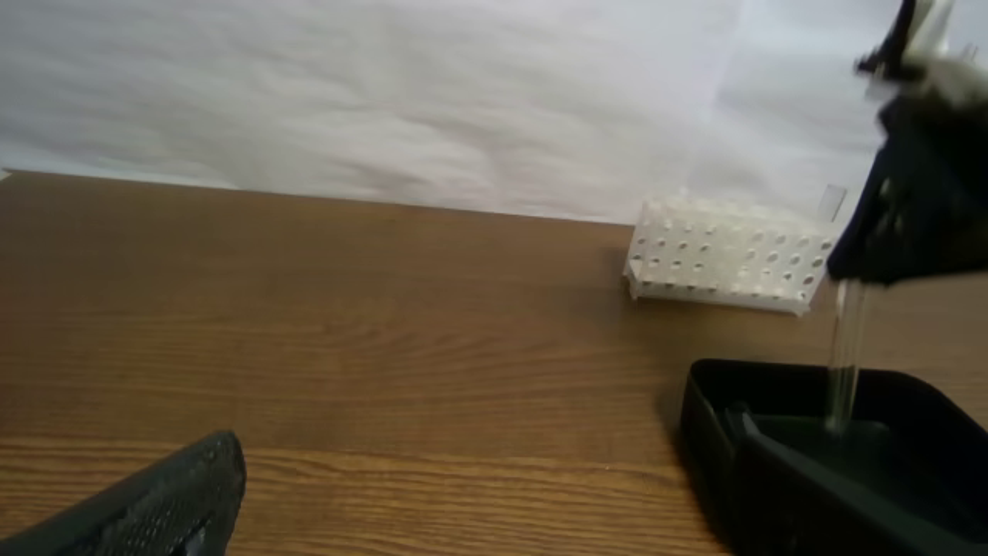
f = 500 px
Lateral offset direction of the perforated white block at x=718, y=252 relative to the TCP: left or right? right
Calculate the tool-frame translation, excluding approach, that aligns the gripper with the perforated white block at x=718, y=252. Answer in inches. 8.2 to the right, then 4.3 down
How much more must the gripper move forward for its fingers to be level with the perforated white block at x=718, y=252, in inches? 14.3
